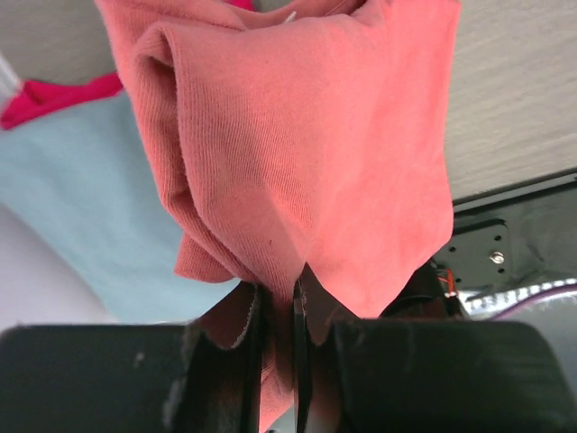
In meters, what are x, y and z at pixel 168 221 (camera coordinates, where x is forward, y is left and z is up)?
(0.280, 0.096, -0.002)

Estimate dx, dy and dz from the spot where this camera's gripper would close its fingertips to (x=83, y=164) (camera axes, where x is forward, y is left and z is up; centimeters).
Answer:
(10.4, 14.5, 5.7)

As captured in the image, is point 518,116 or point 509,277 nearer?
point 518,116

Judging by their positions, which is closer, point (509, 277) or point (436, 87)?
point (436, 87)

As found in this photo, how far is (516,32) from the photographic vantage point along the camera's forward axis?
242 millimetres

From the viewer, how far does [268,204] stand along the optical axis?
11.4cm

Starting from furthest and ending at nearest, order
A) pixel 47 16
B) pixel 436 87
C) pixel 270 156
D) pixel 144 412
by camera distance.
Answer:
pixel 47 16
pixel 436 87
pixel 270 156
pixel 144 412

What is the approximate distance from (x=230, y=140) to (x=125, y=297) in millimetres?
293

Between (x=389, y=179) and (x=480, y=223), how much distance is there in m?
0.150

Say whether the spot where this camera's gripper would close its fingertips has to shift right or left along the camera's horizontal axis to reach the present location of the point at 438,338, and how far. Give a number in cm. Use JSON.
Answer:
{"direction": "right", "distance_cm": 1.7}

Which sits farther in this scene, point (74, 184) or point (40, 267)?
point (40, 267)

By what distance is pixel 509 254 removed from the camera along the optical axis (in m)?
0.335

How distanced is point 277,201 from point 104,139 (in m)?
0.182

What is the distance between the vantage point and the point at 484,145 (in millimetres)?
285

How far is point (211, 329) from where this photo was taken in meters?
0.075

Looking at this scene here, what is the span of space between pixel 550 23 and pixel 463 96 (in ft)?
0.218

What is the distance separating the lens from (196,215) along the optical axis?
0.365 feet

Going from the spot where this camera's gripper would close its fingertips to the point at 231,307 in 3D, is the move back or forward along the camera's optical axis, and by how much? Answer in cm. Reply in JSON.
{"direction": "back", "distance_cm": 5.8}

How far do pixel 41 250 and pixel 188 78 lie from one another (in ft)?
1.050

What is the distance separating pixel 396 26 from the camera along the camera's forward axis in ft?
0.658

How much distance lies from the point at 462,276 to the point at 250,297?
318mm

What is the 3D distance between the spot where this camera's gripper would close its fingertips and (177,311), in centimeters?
23.5

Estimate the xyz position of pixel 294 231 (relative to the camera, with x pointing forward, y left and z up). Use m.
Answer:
(0.122, -0.002, -0.004)

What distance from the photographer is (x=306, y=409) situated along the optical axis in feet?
0.214

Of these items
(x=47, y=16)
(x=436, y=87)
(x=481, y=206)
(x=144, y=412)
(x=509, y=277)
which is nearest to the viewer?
(x=144, y=412)

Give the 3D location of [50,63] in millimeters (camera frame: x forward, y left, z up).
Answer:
(275, 188, 122)

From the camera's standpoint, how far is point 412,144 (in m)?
0.236
